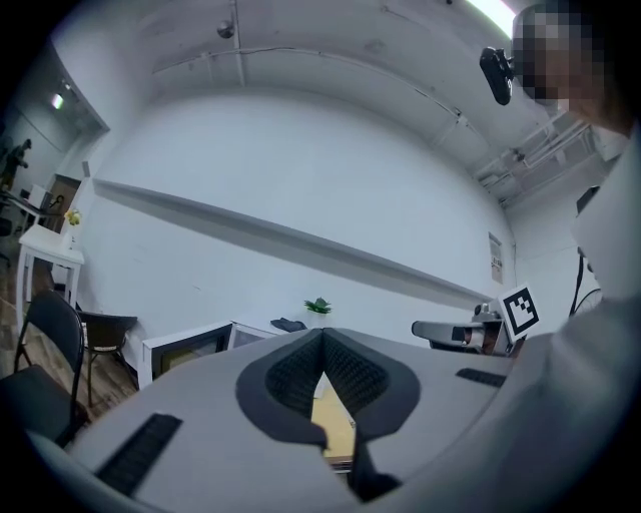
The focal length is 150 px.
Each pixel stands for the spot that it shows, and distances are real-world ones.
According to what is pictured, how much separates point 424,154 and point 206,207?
1.80 meters

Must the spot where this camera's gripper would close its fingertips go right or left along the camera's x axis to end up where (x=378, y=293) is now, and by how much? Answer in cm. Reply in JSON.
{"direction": "right", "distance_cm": 36.0}

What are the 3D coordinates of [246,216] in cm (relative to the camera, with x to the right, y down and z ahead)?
(-40.9, -22.0, 77.6)

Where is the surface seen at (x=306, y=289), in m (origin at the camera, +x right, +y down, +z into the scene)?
(-0.080, 0.191, 0.868)

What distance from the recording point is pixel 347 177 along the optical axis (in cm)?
88.6

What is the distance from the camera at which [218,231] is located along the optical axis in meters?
0.85

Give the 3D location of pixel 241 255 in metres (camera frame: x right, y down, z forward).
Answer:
(-0.473, -0.003, 0.847)

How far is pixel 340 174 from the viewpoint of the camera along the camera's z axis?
0.88m

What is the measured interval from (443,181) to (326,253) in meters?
1.25

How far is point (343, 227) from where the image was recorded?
2.668ft

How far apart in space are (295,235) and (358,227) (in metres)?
0.36

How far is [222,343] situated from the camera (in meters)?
0.45

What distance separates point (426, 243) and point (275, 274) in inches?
38.83

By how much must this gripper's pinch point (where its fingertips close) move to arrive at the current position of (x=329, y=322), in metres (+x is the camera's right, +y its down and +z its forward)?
(0.041, 0.336, 0.742)

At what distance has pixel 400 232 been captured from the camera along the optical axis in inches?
34.26

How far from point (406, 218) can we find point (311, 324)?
857 millimetres

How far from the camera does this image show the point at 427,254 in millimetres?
879

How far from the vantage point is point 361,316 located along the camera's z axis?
88.3 cm

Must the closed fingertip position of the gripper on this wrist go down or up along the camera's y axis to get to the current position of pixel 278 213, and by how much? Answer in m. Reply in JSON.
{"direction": "up", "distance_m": 0.281}

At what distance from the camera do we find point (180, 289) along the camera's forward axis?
75.3cm

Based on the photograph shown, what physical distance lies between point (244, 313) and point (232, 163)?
930mm

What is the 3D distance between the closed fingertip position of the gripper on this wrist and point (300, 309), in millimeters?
784
